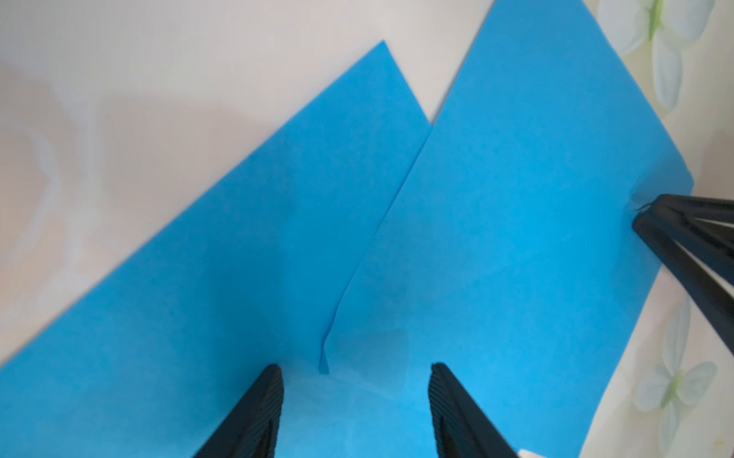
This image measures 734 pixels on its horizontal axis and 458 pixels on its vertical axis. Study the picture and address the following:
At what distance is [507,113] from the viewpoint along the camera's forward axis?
119 mm

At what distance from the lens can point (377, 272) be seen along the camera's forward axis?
10.4 cm

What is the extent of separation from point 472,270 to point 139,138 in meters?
0.122

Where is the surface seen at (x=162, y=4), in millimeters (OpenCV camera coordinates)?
(-53, -55, 70)

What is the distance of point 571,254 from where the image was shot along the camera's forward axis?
0.468ft

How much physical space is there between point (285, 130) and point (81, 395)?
3.51 inches

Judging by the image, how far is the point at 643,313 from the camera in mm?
178

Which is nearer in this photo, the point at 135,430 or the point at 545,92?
the point at 135,430

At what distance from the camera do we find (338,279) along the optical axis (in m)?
0.097

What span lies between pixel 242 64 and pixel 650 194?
215 mm

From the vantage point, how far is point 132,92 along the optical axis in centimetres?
7.0

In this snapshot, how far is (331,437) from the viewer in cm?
10.5

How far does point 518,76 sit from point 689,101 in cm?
14.9

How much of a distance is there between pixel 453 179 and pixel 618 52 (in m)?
0.122

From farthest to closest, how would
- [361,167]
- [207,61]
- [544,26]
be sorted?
[544,26] → [361,167] → [207,61]

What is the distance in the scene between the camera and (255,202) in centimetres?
8.5

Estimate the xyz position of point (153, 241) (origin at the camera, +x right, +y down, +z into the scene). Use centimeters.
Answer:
(-6.0, 0.3, 7.7)

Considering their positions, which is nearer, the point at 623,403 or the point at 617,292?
the point at 617,292

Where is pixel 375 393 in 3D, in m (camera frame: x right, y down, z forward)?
(0.003, 0.060, 0.110)

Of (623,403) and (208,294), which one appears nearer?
(208,294)

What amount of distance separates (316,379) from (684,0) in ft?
0.903

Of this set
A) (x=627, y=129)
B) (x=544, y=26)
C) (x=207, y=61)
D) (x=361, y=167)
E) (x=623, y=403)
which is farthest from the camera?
(x=623, y=403)

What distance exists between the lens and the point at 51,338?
0.071 m
